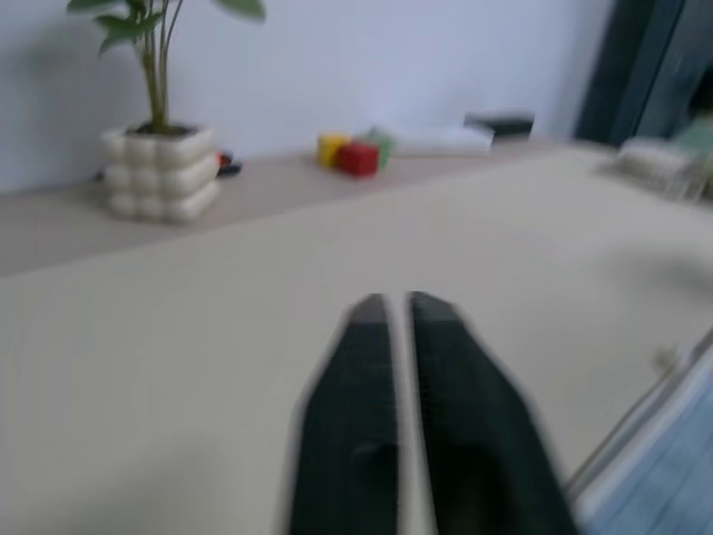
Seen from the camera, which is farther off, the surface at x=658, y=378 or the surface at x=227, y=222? the surface at x=227, y=222
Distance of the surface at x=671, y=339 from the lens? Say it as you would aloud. twelve inches
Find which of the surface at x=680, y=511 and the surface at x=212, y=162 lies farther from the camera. the surface at x=212, y=162
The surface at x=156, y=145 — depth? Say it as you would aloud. sixteen inches
